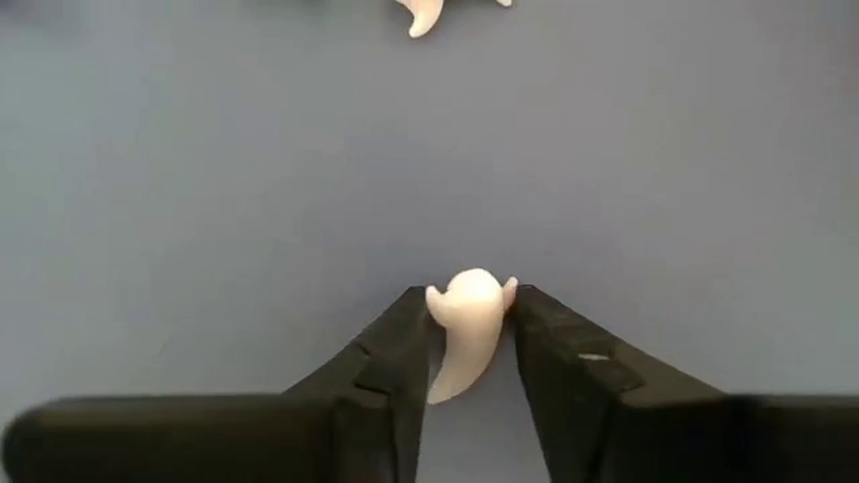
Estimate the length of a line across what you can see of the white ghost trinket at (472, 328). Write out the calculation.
Actual size ≈ 2.7 cm
Endpoints: (471, 270), (474, 381)
Size in the image = √((474 − 471)² + (381 − 270)²) = 111 px
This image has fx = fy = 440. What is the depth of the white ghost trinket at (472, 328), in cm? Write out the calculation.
Depth = focal length × actual size / size in the image = 440 × 2.7 / 111 = 10.7 cm
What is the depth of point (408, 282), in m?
0.111
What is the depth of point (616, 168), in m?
0.113
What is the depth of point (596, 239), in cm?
11.3
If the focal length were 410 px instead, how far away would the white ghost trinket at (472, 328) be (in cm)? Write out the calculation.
Depth = focal length × actual size / size in the image = 410 × 2.7 / 111 = 10.0 cm
